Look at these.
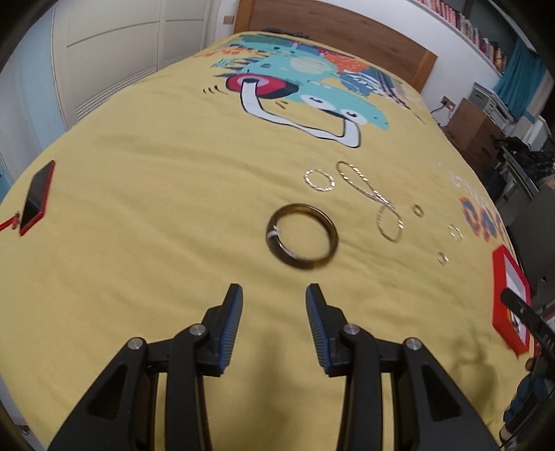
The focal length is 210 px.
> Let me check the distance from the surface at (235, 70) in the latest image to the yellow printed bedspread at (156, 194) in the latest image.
524 mm.
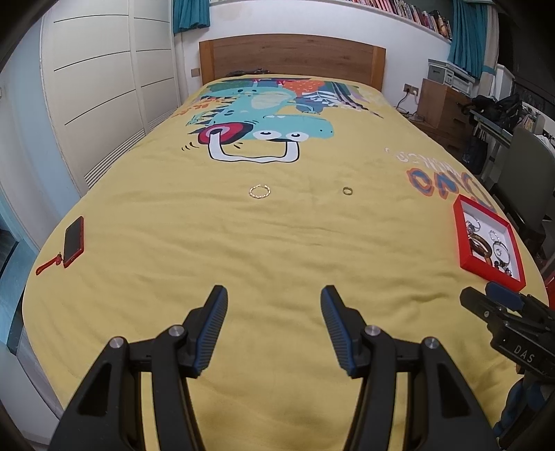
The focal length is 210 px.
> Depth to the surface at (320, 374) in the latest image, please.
194 mm.
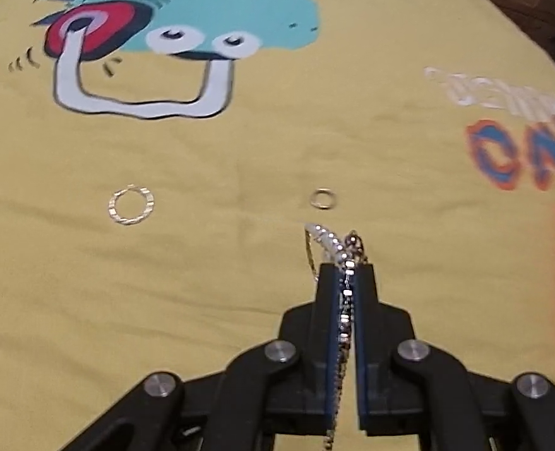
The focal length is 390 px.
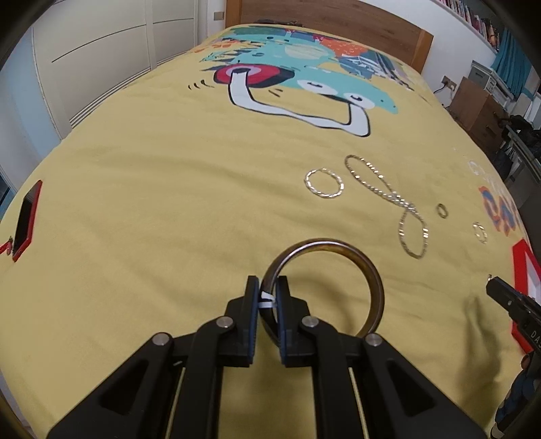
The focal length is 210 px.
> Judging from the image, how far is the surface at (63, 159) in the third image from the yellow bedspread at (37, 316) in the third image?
163 mm.
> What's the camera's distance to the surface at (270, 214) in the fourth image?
177 mm.
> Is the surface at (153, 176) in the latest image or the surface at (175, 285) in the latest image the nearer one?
The surface at (175, 285) in the latest image.
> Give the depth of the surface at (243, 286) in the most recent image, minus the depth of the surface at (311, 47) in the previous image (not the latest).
-361 mm.
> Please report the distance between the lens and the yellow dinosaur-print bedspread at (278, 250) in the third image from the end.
311 mm.
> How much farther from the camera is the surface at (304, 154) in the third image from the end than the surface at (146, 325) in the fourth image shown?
375 mm.
